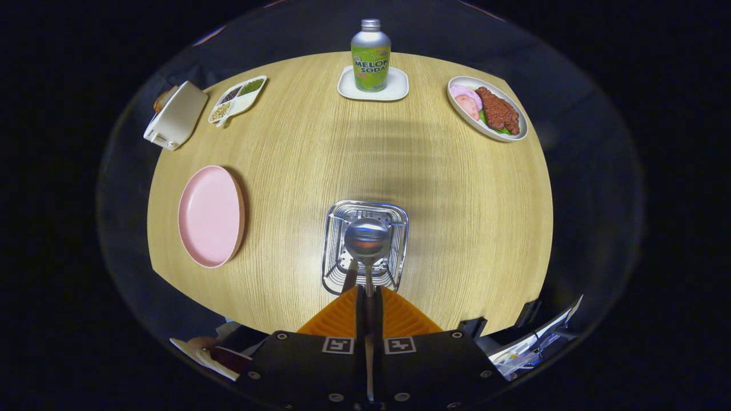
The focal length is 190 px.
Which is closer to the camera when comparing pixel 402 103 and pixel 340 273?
pixel 340 273

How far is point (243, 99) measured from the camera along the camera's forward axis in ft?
0.91

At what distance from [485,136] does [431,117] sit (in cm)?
11.4

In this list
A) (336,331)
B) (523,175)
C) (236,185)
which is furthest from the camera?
(523,175)

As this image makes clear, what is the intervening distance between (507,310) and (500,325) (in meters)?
0.04

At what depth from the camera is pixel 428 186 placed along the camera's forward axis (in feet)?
0.91

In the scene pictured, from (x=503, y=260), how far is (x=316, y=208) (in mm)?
337

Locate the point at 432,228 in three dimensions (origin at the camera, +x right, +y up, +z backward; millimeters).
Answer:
(93, -26, -270)

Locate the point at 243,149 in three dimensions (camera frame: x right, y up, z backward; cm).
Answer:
(-24.9, 14.3, -28.4)

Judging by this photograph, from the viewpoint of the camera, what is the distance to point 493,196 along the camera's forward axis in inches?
10.81

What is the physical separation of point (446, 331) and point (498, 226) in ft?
0.91

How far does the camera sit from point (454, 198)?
274 mm

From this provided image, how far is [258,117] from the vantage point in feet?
0.95

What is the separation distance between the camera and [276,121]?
0.950 ft

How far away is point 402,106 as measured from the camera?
29.0cm

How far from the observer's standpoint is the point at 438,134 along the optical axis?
28.4 cm

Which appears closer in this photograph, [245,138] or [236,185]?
[236,185]
